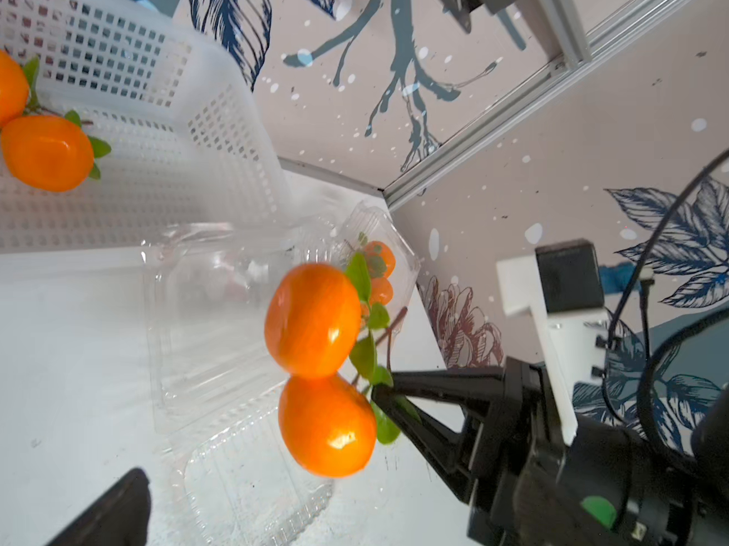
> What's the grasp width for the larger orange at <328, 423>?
Around 5.5 cm
